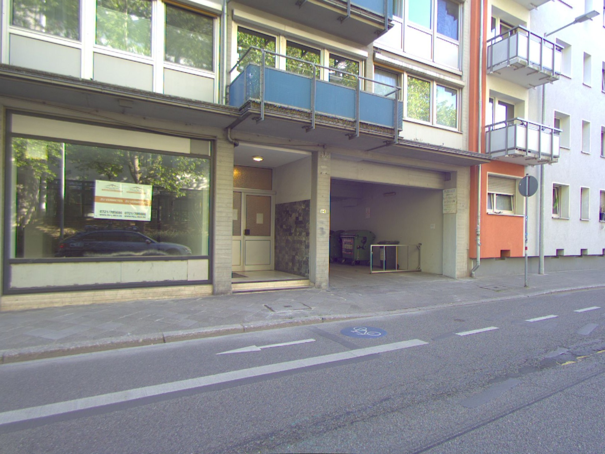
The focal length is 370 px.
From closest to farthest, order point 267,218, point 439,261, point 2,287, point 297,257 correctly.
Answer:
1. point 2,287
2. point 297,257
3. point 267,218
4. point 439,261

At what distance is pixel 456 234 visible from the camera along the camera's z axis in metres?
11.9

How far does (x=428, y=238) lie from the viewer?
13101 mm

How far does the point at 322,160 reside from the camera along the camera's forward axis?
953 cm

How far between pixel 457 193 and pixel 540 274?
4.28 metres

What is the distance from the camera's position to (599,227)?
16.3m

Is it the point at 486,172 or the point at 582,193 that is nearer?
the point at 486,172

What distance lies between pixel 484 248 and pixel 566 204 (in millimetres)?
5522

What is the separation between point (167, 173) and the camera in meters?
11.1

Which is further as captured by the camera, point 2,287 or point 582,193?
point 582,193

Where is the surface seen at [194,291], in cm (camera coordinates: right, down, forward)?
(-232, 133, 811)

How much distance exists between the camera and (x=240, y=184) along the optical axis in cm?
1108

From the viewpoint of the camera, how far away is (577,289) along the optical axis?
10149mm

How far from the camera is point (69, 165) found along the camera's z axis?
12.7 meters

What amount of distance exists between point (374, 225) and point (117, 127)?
35.5 feet

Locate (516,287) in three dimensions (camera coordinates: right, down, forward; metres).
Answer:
(6.01, 1.63, 10.25)

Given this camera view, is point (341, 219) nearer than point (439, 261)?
No

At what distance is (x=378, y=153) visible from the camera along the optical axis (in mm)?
10418

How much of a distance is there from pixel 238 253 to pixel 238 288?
2.59m

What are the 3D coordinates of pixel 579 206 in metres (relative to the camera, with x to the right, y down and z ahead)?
(12.07, -0.86, 15.84)

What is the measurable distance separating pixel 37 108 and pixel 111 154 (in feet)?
5.40

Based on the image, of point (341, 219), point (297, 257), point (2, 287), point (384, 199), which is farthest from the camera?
point (341, 219)

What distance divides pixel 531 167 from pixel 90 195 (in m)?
14.3
